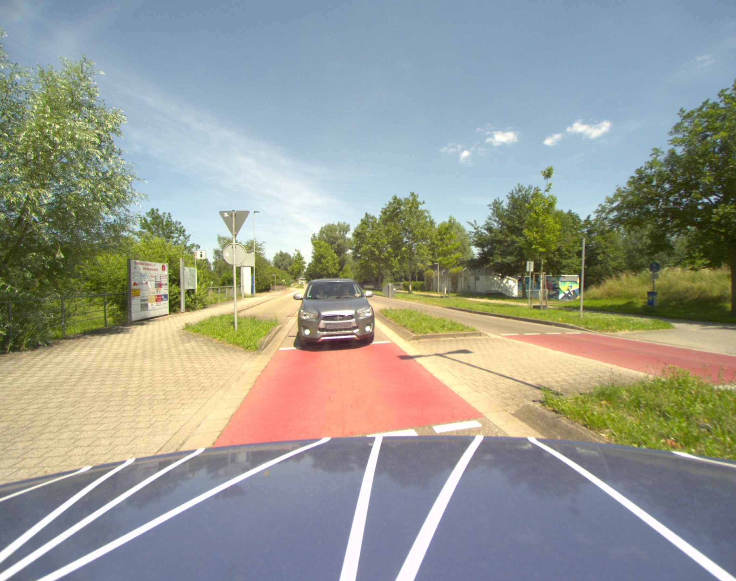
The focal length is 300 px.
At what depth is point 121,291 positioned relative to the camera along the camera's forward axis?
40.2 feet

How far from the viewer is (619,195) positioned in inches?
575

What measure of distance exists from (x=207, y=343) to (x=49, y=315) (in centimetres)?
393

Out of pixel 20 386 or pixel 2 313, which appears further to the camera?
pixel 2 313

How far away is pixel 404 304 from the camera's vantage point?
20.0m

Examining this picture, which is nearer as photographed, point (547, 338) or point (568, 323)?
point (547, 338)

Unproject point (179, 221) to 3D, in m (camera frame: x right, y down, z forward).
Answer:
(-30.91, -11.41, 50.38)

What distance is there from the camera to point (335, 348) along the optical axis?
7.35 meters

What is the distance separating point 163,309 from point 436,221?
90.7 feet

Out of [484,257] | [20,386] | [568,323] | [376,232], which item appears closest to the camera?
[20,386]

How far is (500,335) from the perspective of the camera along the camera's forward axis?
8567mm

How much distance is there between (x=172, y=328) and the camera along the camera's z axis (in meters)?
9.95

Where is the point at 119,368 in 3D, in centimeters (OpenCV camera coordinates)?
(-467, 147, 584)

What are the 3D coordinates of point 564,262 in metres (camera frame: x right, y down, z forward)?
(18.00, -2.59, 26.26)

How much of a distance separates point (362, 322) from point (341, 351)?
95 cm

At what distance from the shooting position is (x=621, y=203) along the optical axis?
44.2ft

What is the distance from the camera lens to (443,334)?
7731 mm

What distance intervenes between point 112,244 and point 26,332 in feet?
8.77

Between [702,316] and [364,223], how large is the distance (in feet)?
131

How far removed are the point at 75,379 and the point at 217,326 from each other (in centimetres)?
463

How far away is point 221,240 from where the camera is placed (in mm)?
72347

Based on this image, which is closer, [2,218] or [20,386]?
[20,386]

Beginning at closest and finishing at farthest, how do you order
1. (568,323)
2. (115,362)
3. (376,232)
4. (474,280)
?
(115,362) < (568,323) < (474,280) < (376,232)
